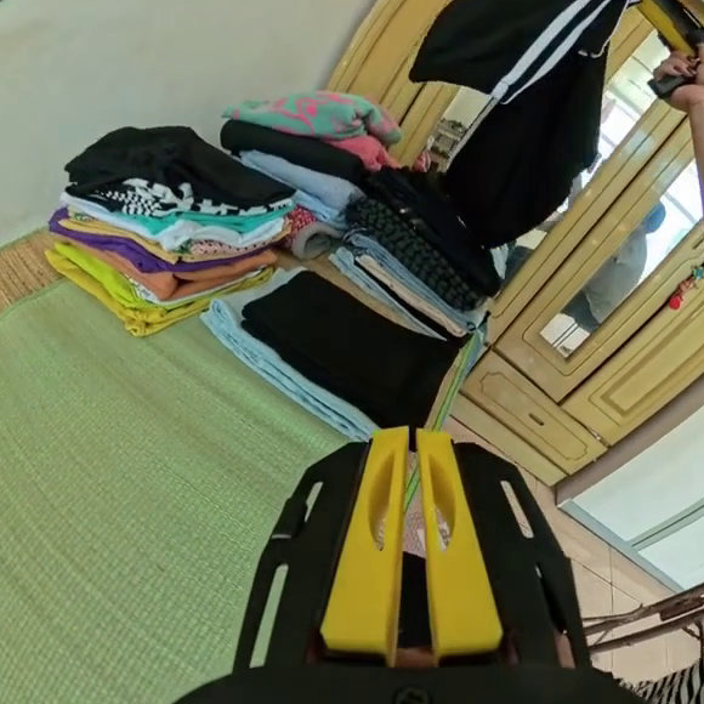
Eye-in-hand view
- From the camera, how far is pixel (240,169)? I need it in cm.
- Roughly 60.0 cm from the viewpoint.
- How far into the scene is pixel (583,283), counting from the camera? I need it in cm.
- Looks like 114.7 cm.
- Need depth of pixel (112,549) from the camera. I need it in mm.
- Estimated at 298 mm.
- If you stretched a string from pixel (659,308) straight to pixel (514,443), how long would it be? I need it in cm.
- ~100.9 cm
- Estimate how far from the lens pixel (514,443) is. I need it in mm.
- Pixel (514,443) sits about 1640 mm away.
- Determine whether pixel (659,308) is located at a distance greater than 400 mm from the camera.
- Yes
